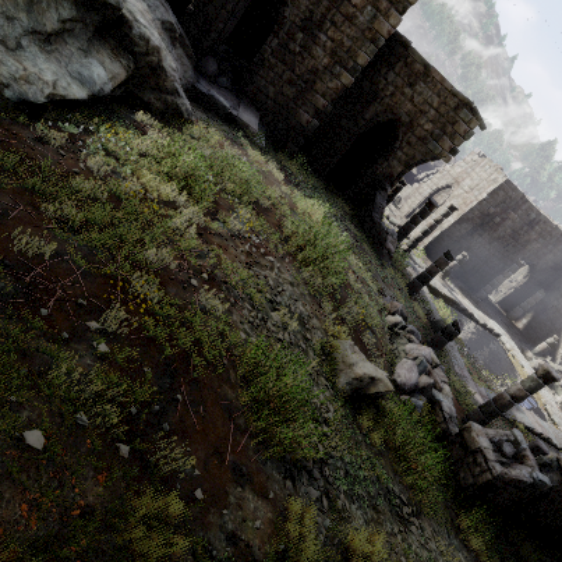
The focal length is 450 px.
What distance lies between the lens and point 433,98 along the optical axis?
17999 mm

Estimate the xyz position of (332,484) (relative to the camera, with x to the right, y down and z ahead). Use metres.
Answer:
(0.77, 2.99, 6.61)

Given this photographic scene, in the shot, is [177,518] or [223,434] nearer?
[177,518]

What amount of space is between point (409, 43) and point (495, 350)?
17961 mm

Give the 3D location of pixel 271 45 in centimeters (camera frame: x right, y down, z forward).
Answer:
(-32, -836, 1570)

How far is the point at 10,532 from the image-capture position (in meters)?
2.86

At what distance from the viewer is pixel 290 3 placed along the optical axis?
14992 millimetres

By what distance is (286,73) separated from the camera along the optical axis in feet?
53.4

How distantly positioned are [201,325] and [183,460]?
1771 mm

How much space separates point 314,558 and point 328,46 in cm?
1576

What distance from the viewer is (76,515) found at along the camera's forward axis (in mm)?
3317

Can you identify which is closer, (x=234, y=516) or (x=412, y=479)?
(x=234, y=516)

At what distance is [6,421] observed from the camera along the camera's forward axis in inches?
126

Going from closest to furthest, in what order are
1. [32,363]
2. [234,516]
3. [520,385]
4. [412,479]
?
[32,363] → [234,516] → [412,479] → [520,385]

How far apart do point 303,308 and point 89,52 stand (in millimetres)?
6594

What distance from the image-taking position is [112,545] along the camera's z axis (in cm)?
343

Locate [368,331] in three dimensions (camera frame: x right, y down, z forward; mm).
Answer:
(2165, 1219, 10893)

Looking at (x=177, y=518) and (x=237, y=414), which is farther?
(x=237, y=414)

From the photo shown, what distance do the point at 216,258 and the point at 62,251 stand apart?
106 inches

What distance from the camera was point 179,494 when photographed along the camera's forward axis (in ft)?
13.7

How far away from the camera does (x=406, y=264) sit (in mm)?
22859

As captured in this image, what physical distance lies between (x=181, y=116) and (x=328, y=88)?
7235 mm

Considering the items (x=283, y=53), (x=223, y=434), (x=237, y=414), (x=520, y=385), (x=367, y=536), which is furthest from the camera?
(x=283, y=53)
